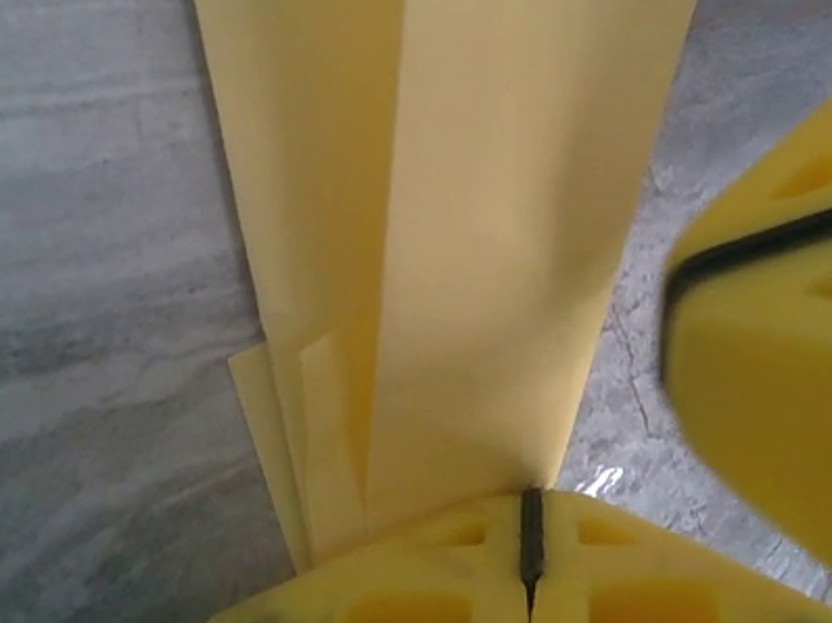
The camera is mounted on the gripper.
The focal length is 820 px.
Q1. At what distance from the camera does the paper at pixel (465,86) appear? (in centimetres) Digits only.
A1. 6.1

Q2. up or down in the cam view to aim at the paper at pixel (465,86)
A2. up

Q3. How far do I shift left or right to line up with the paper at pixel (465,86)? (in centimetres)
A3. 0.5 to the left

